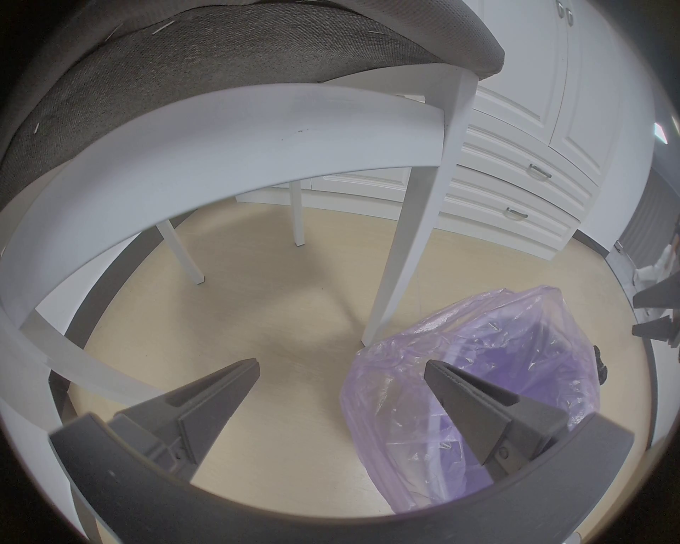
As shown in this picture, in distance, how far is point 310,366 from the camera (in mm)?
335

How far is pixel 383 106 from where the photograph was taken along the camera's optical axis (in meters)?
0.07

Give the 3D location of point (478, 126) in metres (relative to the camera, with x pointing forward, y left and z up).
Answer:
(0.360, -0.407, 0.427)

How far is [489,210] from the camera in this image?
1.794 ft

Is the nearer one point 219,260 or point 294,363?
point 294,363

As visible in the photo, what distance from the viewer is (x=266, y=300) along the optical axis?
43.3 centimetres

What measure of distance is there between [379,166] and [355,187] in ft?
1.96

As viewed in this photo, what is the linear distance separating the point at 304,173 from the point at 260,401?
0.38 metres

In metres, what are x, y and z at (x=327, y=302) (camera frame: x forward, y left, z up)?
(0.438, 0.028, -0.071)

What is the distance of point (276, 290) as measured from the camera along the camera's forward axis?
45.5 cm

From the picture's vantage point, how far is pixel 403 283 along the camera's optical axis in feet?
0.68

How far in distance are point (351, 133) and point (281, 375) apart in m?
0.38

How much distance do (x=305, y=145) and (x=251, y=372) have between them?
0.11 meters

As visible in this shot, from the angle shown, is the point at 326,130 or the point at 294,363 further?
the point at 294,363

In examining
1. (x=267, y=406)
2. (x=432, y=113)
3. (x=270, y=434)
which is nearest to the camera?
(x=432, y=113)

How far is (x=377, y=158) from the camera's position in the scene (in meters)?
0.08

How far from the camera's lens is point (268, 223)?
653 millimetres

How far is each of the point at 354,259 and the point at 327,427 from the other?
0.42 meters

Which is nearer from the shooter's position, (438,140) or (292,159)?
(292,159)

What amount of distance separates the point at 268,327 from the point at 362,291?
0.24m

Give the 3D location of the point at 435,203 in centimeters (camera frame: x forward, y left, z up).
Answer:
(12.9, -7.6, 5.5)

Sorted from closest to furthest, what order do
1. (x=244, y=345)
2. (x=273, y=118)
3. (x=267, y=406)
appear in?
1. (x=273, y=118)
2. (x=267, y=406)
3. (x=244, y=345)

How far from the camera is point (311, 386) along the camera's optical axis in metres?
0.31
